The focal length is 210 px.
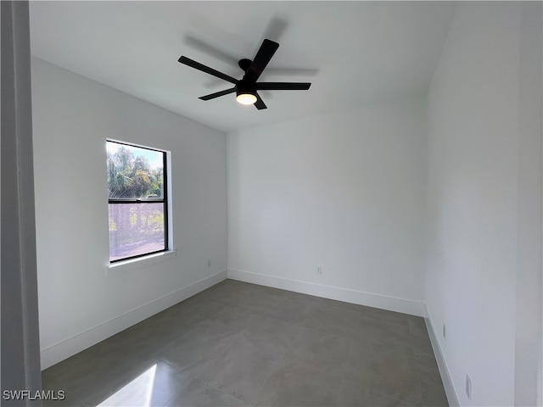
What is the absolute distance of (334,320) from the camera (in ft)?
8.52

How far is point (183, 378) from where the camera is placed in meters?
1.78

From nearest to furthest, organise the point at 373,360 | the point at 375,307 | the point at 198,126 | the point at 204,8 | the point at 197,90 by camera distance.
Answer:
1. the point at 204,8
2. the point at 373,360
3. the point at 197,90
4. the point at 375,307
5. the point at 198,126

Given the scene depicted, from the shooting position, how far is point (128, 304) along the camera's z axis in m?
2.51

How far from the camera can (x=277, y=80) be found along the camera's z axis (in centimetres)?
227

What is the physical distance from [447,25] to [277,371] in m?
3.01

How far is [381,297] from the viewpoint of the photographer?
2.87 meters

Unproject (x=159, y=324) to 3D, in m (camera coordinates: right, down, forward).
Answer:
(-1.33, 1.45, 2.55)

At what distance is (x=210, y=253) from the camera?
12.1ft

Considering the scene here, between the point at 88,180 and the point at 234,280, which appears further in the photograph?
the point at 234,280

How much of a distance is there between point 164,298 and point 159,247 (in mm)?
699

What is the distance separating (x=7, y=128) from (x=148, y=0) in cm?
158

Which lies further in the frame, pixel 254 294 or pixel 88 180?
pixel 254 294

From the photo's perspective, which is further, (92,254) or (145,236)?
(145,236)

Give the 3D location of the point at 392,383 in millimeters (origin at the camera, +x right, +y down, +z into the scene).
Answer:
(975, 1454, 1719)

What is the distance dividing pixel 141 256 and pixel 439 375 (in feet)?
10.8

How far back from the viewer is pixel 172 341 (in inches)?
88.2

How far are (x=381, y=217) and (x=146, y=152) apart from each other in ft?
10.6

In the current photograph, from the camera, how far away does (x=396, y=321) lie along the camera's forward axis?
256cm

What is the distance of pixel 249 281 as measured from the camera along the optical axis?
12.5ft

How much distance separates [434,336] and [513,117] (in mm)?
2205

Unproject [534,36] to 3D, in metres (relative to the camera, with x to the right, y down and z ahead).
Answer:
(0.84, -0.53, 0.68)

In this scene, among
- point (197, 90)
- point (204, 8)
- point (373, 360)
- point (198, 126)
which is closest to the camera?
point (204, 8)
